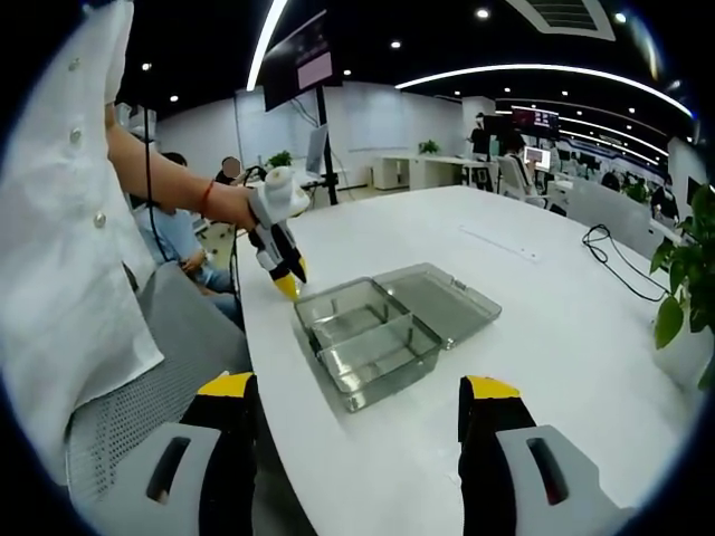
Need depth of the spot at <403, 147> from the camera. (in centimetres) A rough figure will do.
About 520 centimetres.
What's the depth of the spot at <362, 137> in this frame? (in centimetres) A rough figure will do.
About 478 centimetres.
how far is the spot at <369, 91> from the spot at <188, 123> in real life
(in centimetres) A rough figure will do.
About 417 centimetres.
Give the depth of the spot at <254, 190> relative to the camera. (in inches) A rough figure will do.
About 12 inches.
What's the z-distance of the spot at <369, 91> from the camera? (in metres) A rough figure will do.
About 4.36 metres.
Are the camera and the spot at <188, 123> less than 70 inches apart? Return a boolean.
False
